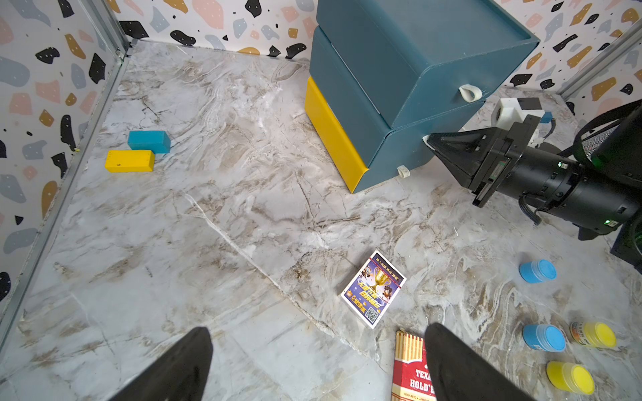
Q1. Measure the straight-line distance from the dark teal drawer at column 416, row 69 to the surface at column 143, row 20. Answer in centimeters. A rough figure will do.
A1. Approx. 57 centimeters.

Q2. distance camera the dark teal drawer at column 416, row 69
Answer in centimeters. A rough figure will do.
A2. Approx. 21 centimeters.

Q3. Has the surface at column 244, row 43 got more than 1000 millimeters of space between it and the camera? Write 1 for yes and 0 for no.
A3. 0

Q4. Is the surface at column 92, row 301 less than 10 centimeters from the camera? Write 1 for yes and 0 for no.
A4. 0

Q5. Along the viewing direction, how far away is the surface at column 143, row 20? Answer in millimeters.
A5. Approx. 460 millimeters.

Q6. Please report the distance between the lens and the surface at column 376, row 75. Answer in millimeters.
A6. Approx. 253 millimeters.

